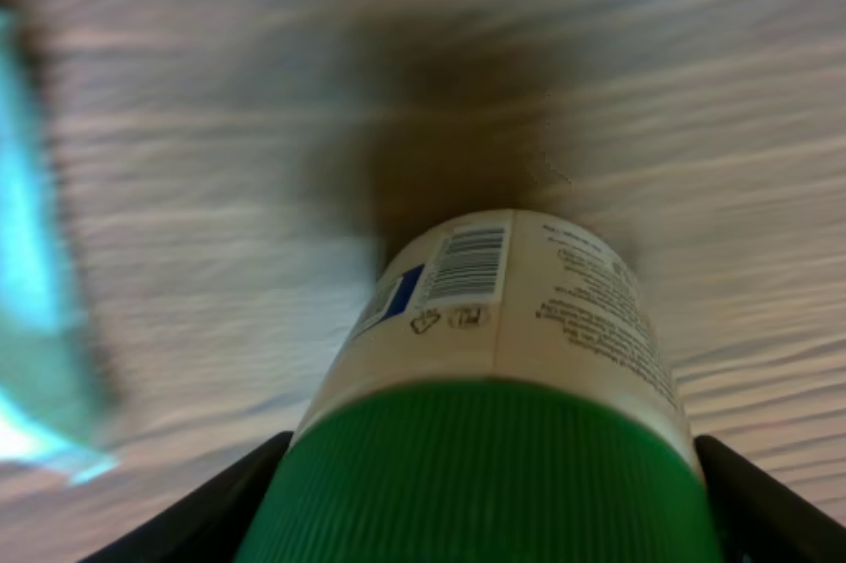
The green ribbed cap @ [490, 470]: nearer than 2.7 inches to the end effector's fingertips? yep
